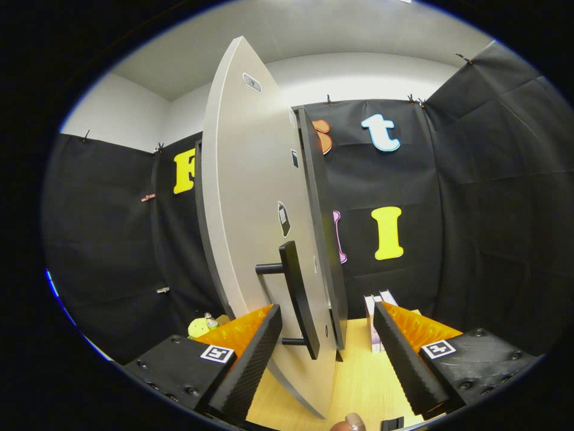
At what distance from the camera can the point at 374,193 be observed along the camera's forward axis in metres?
0.903

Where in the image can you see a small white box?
(376, 339)

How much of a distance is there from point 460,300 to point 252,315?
3.727 ft

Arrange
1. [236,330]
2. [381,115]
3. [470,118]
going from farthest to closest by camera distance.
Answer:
[381,115], [470,118], [236,330]

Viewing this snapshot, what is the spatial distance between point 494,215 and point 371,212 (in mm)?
617

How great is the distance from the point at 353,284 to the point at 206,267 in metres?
0.823

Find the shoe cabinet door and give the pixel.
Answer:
(251, 227)

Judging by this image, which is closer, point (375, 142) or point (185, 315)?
point (375, 142)

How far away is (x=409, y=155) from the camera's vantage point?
848mm

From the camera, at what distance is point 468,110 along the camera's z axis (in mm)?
471

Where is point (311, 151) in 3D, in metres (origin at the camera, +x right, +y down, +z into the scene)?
(0.056, -0.187, 0.474)

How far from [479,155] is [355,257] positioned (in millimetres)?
866

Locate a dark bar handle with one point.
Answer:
[298,299]

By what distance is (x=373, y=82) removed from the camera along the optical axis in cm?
91.8

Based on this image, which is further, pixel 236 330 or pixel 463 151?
pixel 463 151

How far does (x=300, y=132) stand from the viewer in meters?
0.481

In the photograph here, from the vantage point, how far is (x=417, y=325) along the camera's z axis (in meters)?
0.082

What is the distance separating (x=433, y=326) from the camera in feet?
0.243

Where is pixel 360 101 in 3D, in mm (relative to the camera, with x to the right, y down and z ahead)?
(387, -781, 910)

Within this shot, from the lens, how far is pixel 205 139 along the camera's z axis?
13.7cm
